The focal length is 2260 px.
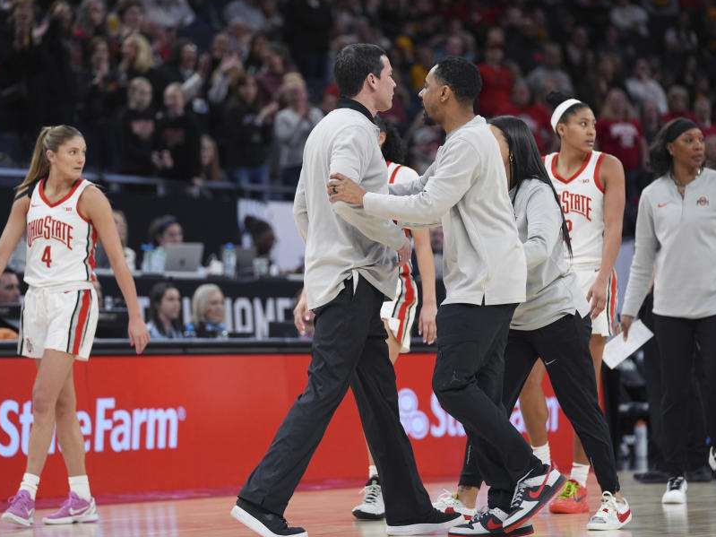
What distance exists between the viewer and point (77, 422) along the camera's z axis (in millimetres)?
11915

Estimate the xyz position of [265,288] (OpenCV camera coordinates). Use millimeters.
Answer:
(-863, 184, 21103)

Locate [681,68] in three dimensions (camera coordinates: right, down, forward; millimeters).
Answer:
(5558, -3434, 38693)

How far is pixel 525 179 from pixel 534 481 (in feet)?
5.31

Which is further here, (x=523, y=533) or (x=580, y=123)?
(x=580, y=123)

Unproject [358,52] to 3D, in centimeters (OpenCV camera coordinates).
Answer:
(0, -93, 969)

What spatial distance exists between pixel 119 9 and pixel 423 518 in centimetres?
1647

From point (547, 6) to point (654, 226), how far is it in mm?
26535

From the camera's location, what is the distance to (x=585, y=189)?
12074 millimetres

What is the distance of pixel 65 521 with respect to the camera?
451 inches

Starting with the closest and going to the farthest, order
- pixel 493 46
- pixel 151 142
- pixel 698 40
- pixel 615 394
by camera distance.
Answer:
pixel 615 394, pixel 151 142, pixel 493 46, pixel 698 40

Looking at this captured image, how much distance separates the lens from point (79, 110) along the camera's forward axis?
76.5 feet

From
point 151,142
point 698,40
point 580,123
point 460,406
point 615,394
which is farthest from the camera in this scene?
point 698,40

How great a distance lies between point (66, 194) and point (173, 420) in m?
3.30

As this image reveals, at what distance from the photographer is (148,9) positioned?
27225 millimetres

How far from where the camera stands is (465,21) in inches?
1436

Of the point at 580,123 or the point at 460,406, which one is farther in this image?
the point at 580,123

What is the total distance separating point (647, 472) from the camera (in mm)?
15936

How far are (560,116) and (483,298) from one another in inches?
119

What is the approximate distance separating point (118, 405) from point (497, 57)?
654 inches

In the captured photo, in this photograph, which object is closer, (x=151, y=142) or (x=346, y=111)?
(x=346, y=111)

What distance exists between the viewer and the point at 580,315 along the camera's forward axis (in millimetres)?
10397

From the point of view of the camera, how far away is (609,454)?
10.2 m
